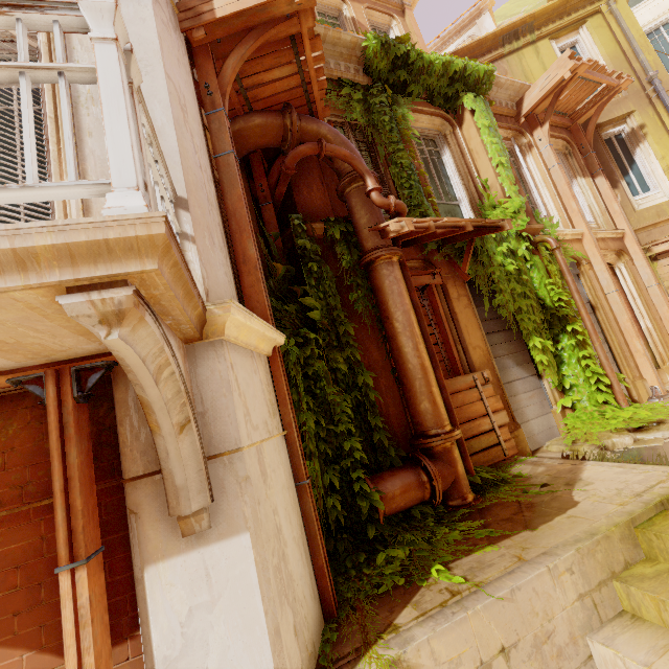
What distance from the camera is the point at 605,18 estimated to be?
1130 centimetres

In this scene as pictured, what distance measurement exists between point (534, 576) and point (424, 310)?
4.57 m

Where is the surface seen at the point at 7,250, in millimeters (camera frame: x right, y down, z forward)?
(-1028, -265, 1053)

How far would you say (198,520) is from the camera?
1.91 metres

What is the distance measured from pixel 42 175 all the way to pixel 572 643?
5711 millimetres

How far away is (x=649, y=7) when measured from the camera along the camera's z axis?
1357 cm

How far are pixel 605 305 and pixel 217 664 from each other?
35.1ft

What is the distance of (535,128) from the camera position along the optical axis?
9.84 m

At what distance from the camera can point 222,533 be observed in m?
1.95

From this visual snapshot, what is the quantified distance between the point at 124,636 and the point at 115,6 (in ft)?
10.8

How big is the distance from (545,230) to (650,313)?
4.56 metres

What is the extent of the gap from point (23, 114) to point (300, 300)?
3.45 meters

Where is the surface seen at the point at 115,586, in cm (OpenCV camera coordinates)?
(-136, 157, 208)

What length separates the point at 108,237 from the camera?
1125mm

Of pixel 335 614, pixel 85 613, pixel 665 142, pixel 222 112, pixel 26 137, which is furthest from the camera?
pixel 665 142

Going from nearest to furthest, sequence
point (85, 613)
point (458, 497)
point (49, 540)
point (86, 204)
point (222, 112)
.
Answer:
point (85, 613)
point (49, 540)
point (86, 204)
point (222, 112)
point (458, 497)

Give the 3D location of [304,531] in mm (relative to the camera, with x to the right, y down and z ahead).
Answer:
(-254, 1680, 2852)

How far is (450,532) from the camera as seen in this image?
12.2 feet

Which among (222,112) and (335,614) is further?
(222,112)

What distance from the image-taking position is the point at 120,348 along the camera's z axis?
1.30 meters

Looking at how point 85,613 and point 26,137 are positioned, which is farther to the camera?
point 85,613

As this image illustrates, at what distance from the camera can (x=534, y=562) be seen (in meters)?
2.78

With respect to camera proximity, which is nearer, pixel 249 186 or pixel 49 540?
pixel 49 540
